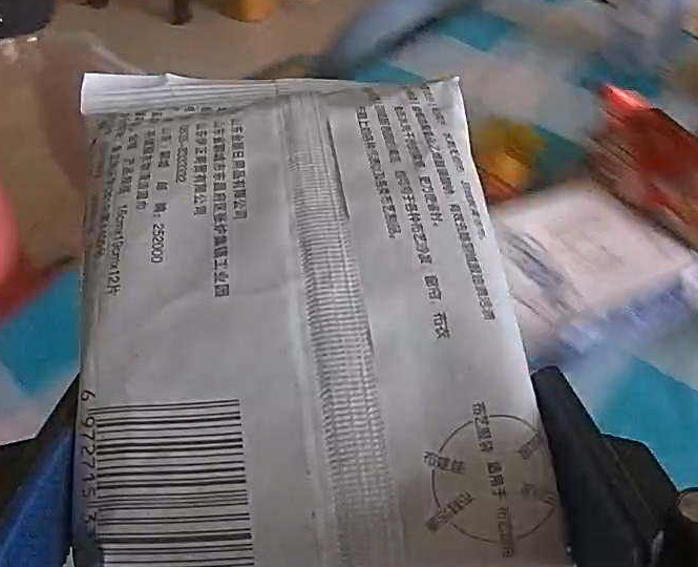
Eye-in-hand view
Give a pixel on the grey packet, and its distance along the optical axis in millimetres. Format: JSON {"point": [300, 356], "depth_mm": 102}
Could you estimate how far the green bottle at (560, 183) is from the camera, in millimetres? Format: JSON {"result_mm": null}
